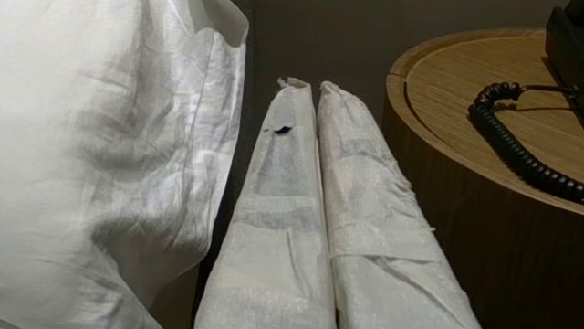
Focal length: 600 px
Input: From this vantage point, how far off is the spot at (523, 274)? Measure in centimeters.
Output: 43 centimeters.
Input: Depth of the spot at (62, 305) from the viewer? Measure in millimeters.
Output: 309 millimeters.
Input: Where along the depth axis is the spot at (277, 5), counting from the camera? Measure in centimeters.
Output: 82 centimeters.
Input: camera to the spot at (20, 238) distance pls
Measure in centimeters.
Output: 31 centimeters.
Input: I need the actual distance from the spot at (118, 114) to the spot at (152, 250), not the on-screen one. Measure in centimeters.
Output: 9 centimeters.
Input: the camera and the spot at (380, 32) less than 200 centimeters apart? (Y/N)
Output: Y.
